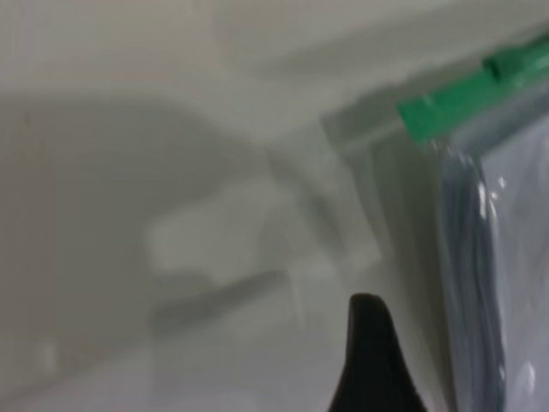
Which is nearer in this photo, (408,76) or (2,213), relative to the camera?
(2,213)

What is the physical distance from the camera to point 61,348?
143mm

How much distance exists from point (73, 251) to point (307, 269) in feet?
0.236

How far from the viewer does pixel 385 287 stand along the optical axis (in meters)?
0.192

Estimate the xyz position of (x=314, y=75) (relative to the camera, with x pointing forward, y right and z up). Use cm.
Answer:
(17.7, 1.1, 4.6)

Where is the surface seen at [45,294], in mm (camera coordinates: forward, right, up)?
(141, -63, -22)

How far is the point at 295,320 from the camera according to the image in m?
0.172

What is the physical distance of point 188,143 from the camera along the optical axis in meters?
0.156

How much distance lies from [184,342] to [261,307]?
0.085ft

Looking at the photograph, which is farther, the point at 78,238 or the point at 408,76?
the point at 408,76

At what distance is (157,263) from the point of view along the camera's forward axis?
15.4 centimetres

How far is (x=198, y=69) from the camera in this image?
0.158m

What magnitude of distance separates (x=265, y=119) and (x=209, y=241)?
4.3 centimetres

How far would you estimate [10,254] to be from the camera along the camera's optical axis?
136 millimetres

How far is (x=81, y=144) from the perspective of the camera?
0.145 m

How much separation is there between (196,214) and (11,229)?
4.8cm

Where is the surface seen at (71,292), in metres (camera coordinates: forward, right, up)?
(0.144, -0.057, -0.022)

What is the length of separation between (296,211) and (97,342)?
7.1 centimetres

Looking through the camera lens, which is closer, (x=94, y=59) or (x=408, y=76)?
(x=94, y=59)

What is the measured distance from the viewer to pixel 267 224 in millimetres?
166
